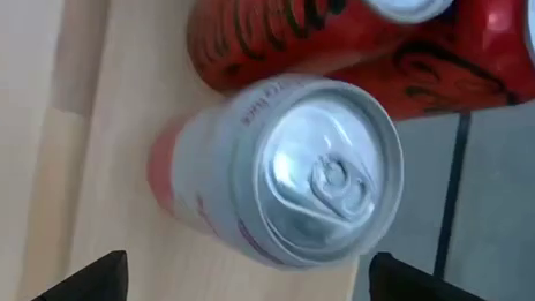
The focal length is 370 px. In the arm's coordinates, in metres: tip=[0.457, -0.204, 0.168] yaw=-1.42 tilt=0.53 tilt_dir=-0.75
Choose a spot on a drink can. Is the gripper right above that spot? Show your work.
Drink can: pixel (490, 55)
Where the gripper would land: (149, 229)
Offset right in the picture: about 0.103 m
Offset up in the picture: about 0.075 m
Picture right, in the arm's axes = (cos(yaw), sin(yaw)) = (cos(-1.42), sin(-1.42)) = (0.150, -0.989)
Picture up, in the arm's axes = (-sin(yaw), cos(yaw)) = (0.989, 0.150)
Move = offset right * picture right + offset up * picture up = 0.103 * (0.150, -0.989) + 0.075 * (0.989, 0.150) = (0.090, -0.091) m
Target = tip + move = (0.457, -0.204) + (0.090, -0.091) = (0.547, -0.295) m
Distance to move = sqrt(0.090^2 + (-0.091)^2) = 0.128 m
Lined up (within 0.02 m)? 0.128 >= 0.02, so no
